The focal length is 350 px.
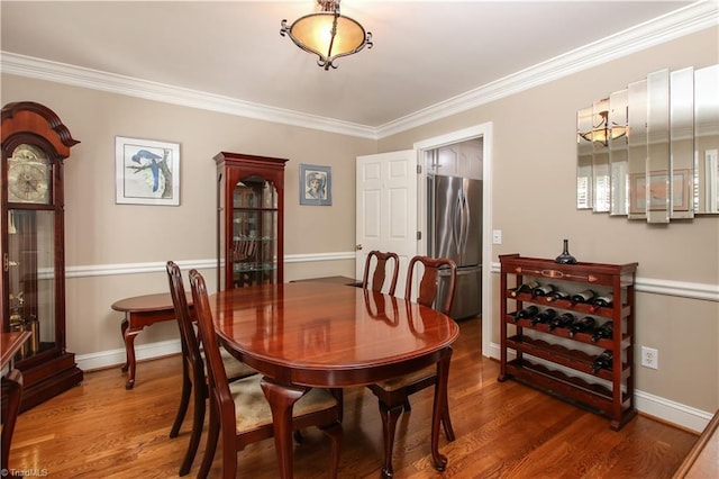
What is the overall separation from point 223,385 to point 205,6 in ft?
6.72

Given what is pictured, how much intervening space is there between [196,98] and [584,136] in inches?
130

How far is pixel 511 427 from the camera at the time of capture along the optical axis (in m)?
2.09

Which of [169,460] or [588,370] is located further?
[588,370]

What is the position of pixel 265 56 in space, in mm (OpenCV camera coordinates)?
(-693, -1349, 2586)

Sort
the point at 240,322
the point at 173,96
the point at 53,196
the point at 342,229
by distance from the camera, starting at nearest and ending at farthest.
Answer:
the point at 240,322 → the point at 53,196 → the point at 173,96 → the point at 342,229

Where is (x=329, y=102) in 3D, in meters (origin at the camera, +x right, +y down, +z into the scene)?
(-0.30, -1.38, 3.55)

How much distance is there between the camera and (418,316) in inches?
70.5

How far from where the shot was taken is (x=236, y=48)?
248 centimetres

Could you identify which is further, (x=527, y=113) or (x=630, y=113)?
(x=527, y=113)

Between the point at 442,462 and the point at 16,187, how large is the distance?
3134mm

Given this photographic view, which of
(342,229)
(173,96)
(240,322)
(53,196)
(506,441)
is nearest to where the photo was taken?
(240,322)

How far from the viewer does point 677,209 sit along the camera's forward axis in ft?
6.78

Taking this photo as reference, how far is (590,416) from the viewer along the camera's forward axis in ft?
7.28

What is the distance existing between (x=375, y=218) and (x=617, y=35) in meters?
2.59

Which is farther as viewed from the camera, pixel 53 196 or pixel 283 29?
pixel 53 196

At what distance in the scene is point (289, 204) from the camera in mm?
3902

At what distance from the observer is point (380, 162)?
4.03 metres

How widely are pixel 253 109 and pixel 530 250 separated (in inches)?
117

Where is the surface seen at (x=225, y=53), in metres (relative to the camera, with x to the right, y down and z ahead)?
(-0.98, -1.35, 2.55)

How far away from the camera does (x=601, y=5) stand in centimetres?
199

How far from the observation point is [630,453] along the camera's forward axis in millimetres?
1864

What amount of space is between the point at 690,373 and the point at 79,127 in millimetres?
4639
